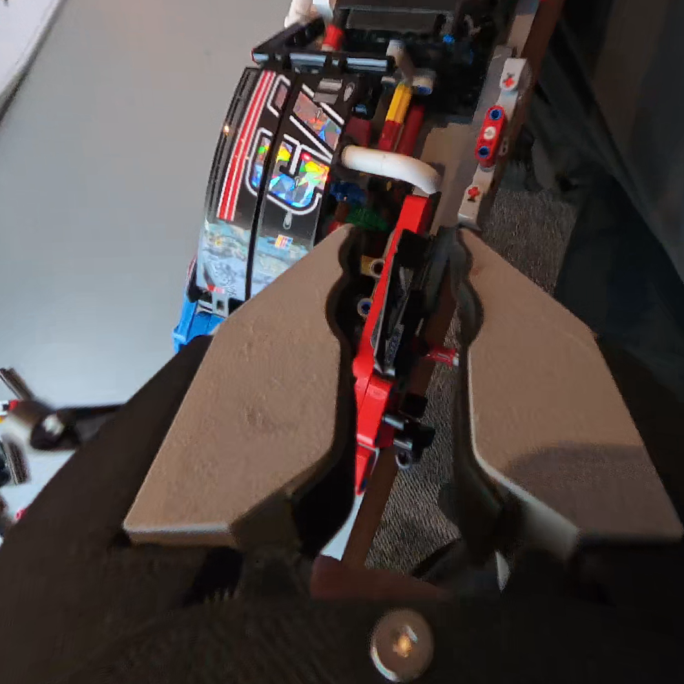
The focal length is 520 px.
How much distance separates the camera from the point at (580, 236) in inches?

16.5

Quick one: the point at (532, 405) or the lego car model at pixel (378, 92), which is farther out from the camera?

lego car model at pixel (378, 92)

Tell me the distance from the camera to the point at (302, 230). In inches, please.

6.3

Can you tell if the point at (180, 386) is more than 7.6 in away from the camera? Reply YES or NO.

NO

Please report the distance between the lens and the point at (140, 202). In inches, please.

12.1

Is the point at (338, 159) at less than 10 in from the camera? Reply YES or NO.

YES

Would you say the point at (451, 559) lies more than 7 in from where the camera is? Reply YES or NO.

YES

Report the point-to-point distance between the point at (338, 159) and the lego car model at pixel (378, 92). In inches, please.

1.2

